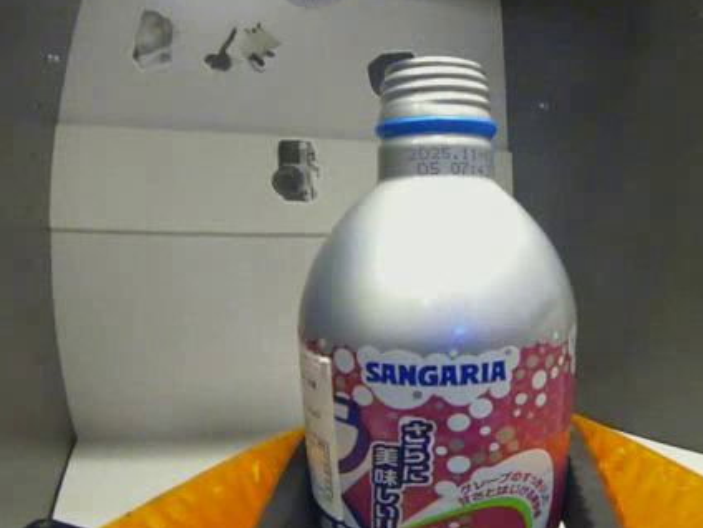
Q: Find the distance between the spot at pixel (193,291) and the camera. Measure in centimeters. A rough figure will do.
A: 33 cm.
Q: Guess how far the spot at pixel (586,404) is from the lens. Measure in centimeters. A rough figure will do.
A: 34 cm.
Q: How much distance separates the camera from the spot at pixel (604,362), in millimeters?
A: 320 mm.
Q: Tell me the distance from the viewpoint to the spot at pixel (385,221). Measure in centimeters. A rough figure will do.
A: 10 cm.
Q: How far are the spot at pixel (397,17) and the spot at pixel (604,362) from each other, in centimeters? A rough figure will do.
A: 33 cm.
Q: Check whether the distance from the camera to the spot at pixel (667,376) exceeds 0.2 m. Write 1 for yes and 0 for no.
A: 1
